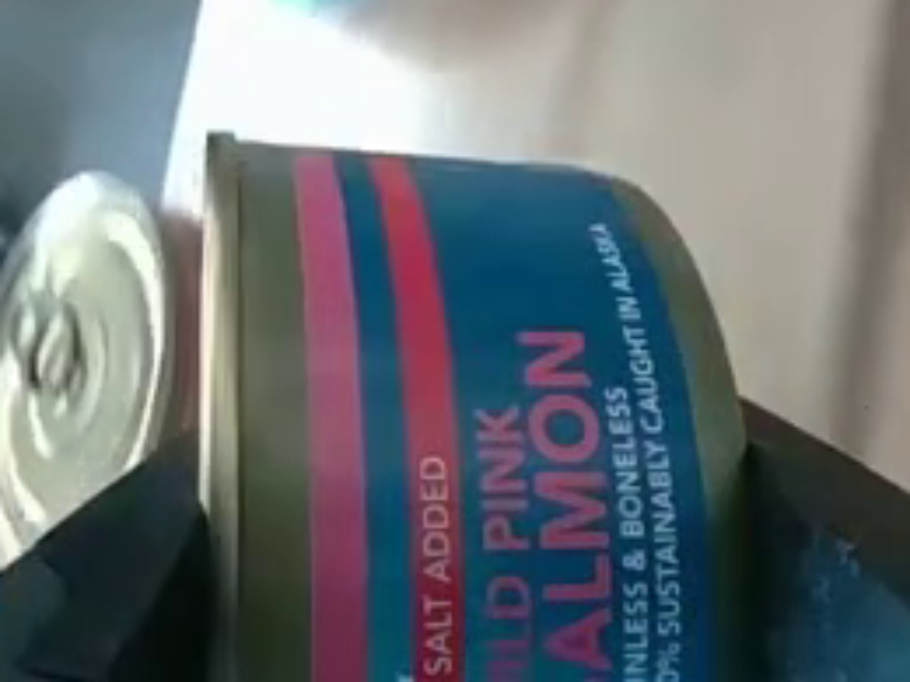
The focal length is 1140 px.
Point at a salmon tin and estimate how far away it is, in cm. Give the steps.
Pixel: (467, 519)
Edges: (218, 516), (740, 504)
Span in the image = √((740 - 218)² + (516 - 504)²) = 522 px
Real span ≈ 3.9 cm
Depth = focal length × real span / span in the image = 1140 × 3.9 / 522 = 8.5 cm
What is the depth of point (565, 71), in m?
0.21
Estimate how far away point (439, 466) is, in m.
0.08
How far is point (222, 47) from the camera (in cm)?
30.7
